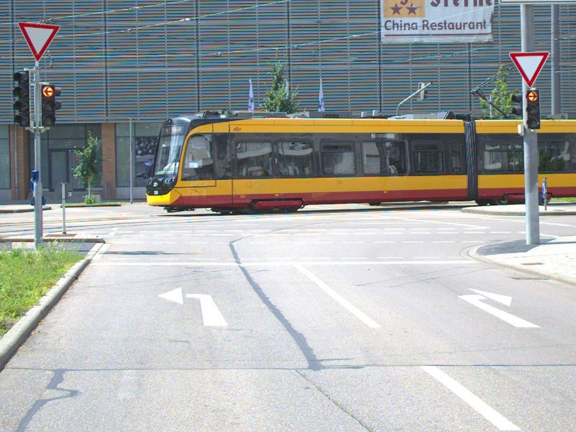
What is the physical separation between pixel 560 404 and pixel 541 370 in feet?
6.11

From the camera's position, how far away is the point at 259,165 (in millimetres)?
49091

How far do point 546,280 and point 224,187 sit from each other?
28.1m

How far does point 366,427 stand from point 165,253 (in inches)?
697

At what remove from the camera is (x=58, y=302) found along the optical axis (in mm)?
16112

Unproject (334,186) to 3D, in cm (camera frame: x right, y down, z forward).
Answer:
(168, -105, 5039)

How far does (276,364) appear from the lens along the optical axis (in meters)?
11.7

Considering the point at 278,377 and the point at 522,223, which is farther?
the point at 522,223

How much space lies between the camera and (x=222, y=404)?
31.3 ft

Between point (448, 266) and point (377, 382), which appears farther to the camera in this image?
point (448, 266)

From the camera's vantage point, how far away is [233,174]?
157ft

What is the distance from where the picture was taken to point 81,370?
11.3 m

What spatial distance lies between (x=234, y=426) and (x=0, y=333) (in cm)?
445

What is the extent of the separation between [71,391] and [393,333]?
4.70 meters

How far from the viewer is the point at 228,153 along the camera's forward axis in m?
48.6

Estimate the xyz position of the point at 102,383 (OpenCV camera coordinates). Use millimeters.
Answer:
(-1393, 1255, 10666)

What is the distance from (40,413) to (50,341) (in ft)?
12.4

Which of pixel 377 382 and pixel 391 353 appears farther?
pixel 391 353

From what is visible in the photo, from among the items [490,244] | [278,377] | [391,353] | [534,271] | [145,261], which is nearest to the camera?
[278,377]

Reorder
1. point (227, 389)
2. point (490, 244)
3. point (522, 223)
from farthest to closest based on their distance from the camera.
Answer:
point (522, 223) → point (490, 244) → point (227, 389)

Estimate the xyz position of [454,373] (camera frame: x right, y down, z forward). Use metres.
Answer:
(1.31, 1.23, 11.15)

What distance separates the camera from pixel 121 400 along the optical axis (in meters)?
9.79

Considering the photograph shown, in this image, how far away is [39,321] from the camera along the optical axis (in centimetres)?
1397
